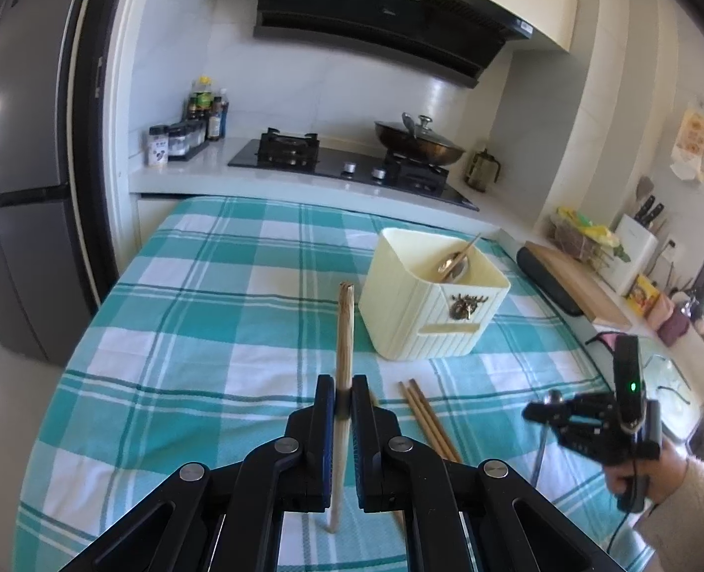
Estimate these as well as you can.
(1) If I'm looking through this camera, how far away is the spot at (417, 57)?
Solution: 35.6in
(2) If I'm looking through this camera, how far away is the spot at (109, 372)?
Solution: 9.9in
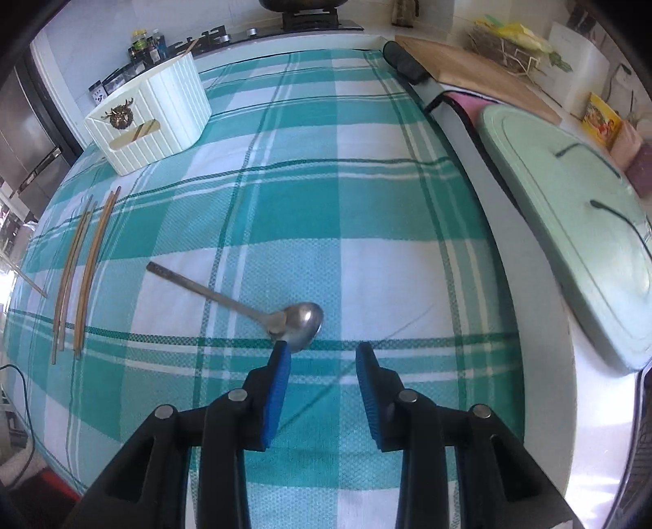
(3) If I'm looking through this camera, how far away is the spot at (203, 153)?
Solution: 10.2in
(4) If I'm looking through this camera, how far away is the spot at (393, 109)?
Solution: 10.4in
